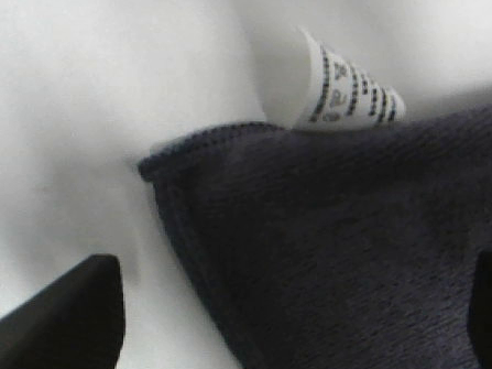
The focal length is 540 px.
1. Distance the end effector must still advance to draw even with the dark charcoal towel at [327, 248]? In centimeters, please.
roughly 2.0 cm
